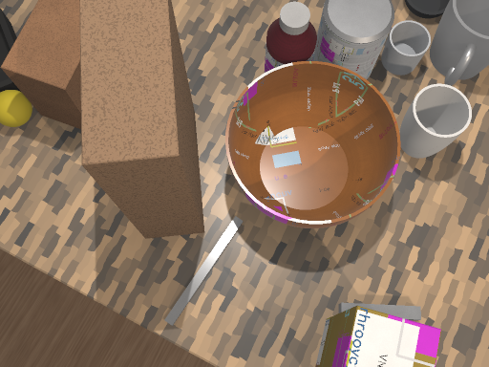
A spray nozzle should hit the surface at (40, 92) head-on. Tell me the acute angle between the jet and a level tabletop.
around 0 deg
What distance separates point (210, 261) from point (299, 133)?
around 0.18 m
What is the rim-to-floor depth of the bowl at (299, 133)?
around 0.09 m
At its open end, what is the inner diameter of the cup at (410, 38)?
around 0.04 m
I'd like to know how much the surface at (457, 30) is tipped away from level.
around 88 deg
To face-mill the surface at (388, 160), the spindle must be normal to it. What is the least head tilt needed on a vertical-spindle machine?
around 81 deg
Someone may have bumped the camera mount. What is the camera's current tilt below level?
around 73 deg
